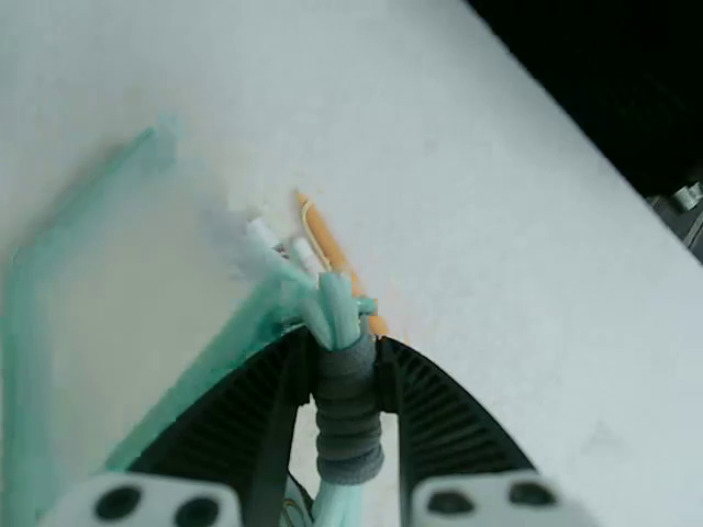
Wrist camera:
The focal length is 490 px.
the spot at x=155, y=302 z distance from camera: 0.307 m
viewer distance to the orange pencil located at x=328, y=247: 0.340 m
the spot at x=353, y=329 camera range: 0.130 m
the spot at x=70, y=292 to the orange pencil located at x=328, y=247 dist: 0.159 m
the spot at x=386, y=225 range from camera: 0.355 m
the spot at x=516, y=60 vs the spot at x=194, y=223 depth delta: 0.095 m
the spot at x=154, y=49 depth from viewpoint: 0.334 m
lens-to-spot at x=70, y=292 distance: 0.296 m
